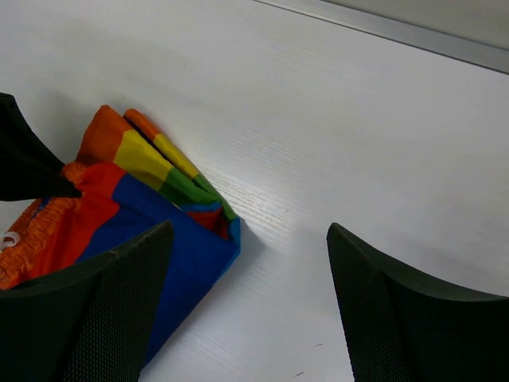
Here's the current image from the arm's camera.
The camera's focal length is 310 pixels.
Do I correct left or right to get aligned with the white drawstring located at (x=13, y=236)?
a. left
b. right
a. left
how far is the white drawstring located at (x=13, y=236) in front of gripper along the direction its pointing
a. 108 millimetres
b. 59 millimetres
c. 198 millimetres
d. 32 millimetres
a. 108 millimetres
